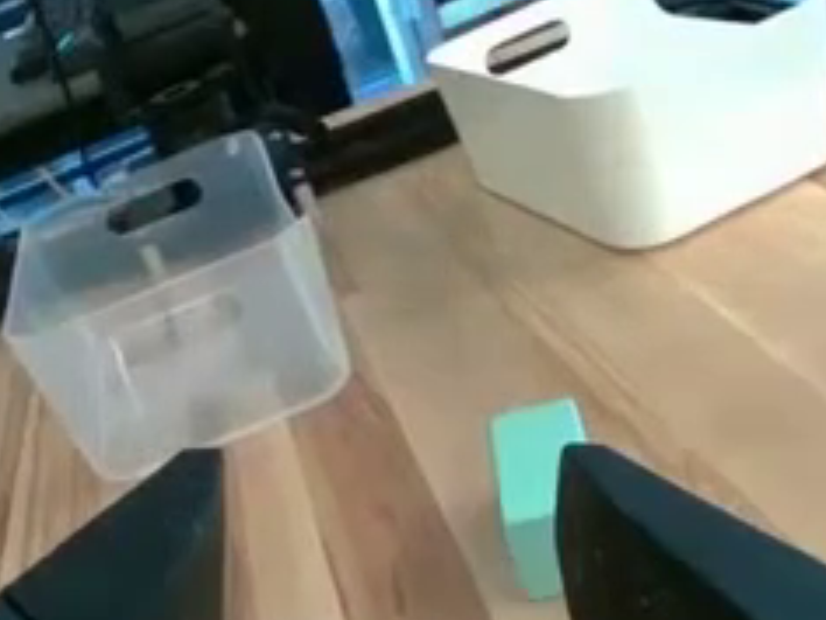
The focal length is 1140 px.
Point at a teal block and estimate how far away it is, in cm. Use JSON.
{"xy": [530, 436], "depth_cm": 37.0}
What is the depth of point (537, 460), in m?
0.357
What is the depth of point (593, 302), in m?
0.498
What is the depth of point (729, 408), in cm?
39.8
